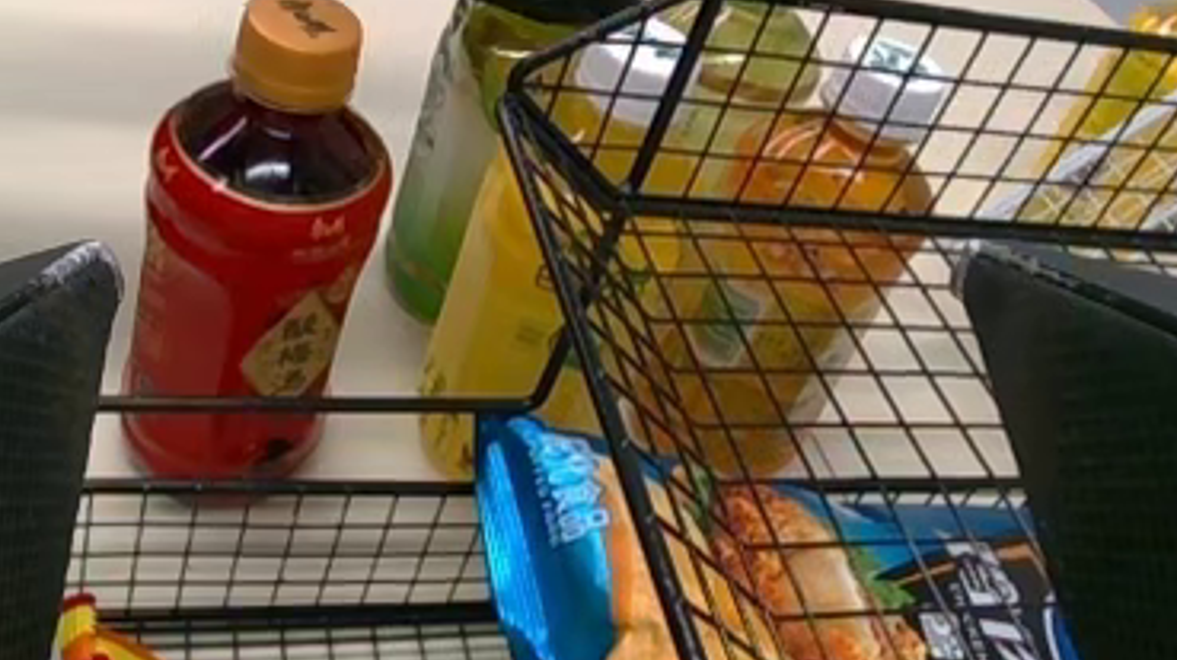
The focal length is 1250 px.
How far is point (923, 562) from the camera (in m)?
0.323
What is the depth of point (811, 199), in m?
0.351
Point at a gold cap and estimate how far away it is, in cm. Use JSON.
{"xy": [301, 39], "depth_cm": 30.5}
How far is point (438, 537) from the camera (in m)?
0.385
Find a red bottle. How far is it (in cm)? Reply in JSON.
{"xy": [266, 173], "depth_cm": 31.5}
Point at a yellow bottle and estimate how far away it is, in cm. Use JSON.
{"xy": [499, 317], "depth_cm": 36.1}
